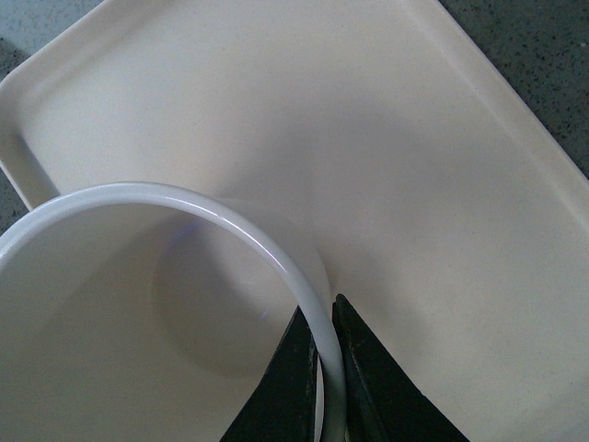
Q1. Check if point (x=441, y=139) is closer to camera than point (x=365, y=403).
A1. No.

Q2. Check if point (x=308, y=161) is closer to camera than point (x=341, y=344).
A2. No.

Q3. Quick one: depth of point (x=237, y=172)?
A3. 18.6 centimeters.

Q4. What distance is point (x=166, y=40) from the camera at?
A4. 19.3 centimeters.

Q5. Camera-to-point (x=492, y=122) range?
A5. 18.2 centimeters.

